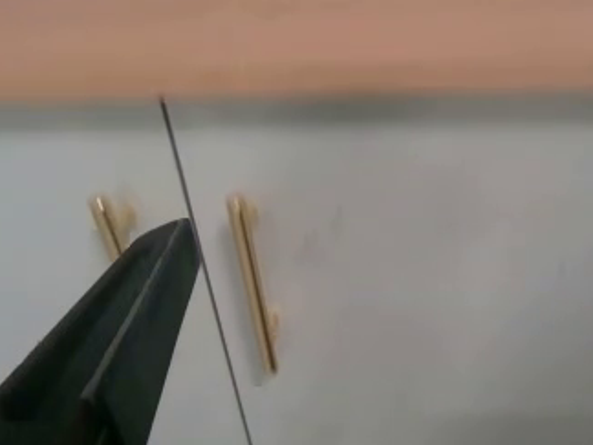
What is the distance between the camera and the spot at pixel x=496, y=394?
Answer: About 18.4 inches
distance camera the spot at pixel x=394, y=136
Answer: About 13.3 inches
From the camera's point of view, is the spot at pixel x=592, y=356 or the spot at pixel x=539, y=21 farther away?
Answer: The spot at pixel x=592, y=356
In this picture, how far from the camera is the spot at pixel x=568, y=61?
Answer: About 11.4 inches
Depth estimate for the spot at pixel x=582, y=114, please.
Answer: About 12.3 inches
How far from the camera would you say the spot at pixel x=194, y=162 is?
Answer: About 14.3 inches
